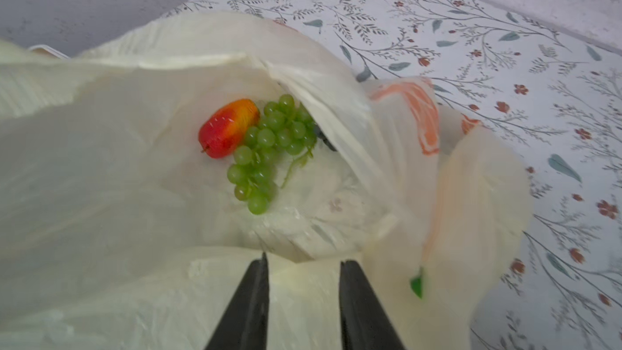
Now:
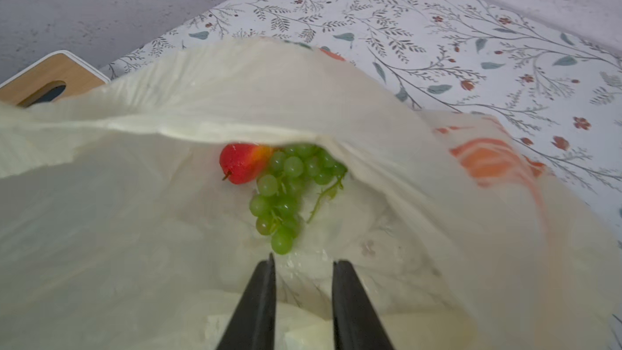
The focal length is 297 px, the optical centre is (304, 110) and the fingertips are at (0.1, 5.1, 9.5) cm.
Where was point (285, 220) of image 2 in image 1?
[260, 186]
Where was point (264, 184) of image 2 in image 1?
[240, 155]
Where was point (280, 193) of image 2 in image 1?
[255, 162]
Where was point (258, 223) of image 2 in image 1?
[236, 190]
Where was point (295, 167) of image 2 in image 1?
[268, 138]
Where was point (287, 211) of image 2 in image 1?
[262, 179]
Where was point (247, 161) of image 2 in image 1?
[224, 136]
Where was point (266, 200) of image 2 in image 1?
[242, 169]
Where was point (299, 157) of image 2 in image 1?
[271, 130]
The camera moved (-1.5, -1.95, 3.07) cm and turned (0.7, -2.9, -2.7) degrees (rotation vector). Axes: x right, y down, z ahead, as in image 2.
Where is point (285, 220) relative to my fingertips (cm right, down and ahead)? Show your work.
Match in image 1: (260, 186)
Lens distortion: small
With the camera's turn undone = (260, 186) rotated by (-0.7, 2.9, 2.7) degrees = (272, 188)
Shift in y = 188 - 220 = -32 px
Pixels from centre = 188 - 110 = 78 px
Depth = (focal length × move down - pixels from centre × move ahead) / shift = (297 × (-1.95) - 78 × 3.07) / (-32) = (-579.15 - 239.46) / (-32) = -818.61 / (-32) = 25.6 cm
Right of the camera ≈ -1.7 cm
Down from the camera ≈ 8.8 cm
From the fingertips = (right, down, depth) - fingertips = (-1.7, 8.8, 25.6) - (0.1, 5.1, 9.5) = (-1.8, 3.7, 16.1) cm
Between the fingers? no
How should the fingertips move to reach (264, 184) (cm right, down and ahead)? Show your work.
Match in image 1: (240, 155)
Lens distortion: small
With the camera's turn undone = (240, 155) rotated by (-0.7, 2.9, 2.7) degrees = (253, 156)
Shift in y = 156 - 184 = -28 px
Pixels from centre = 156 - 110 = 46 px
Depth = (focal length × move down - pixels from centre × move ahead) / shift = (297 × (-1.95) - 46 × 3.07) / (-28) = (-579.15 - 141.22) / (-28) = -720.37 / (-28) = 25.7 cm
Right of the camera ≈ -3.5 cm
Down from the camera ≈ 6.0 cm
From the fingertips = (right, down, depth) - fingertips = (-3.5, 6.0, 25.7) - (0.1, 5.1, 9.5) = (-3.6, 0.9, 16.2) cm
Between the fingers? no
